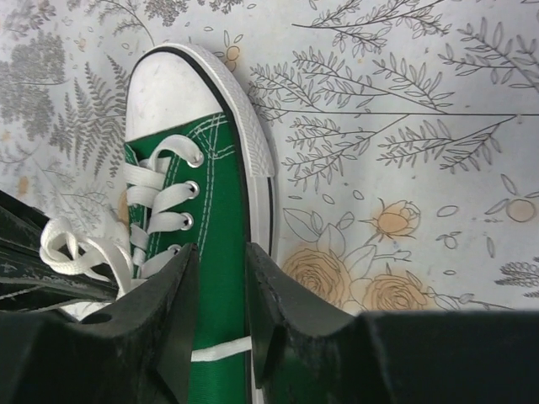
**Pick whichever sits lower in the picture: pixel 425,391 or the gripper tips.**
pixel 425,391

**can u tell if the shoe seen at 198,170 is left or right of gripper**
left

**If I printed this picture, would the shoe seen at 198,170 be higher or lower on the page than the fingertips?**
higher

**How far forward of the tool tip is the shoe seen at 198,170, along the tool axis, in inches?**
2.3

